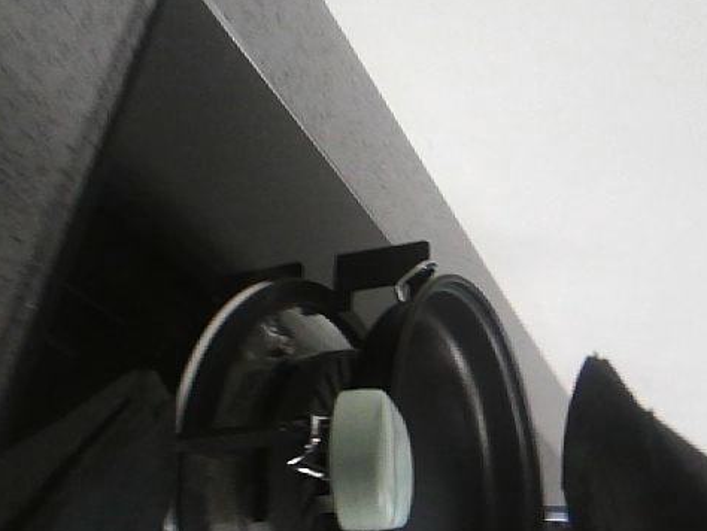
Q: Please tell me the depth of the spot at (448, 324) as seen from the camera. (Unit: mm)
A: about 341 millimeters
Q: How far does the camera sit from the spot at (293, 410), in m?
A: about 0.290 meters
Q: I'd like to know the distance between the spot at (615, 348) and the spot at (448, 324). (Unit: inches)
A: about 19.5 inches
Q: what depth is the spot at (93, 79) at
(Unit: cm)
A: about 26.9 centimeters
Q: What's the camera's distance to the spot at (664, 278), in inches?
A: about 25.4 inches
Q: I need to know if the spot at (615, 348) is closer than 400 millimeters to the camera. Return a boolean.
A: false
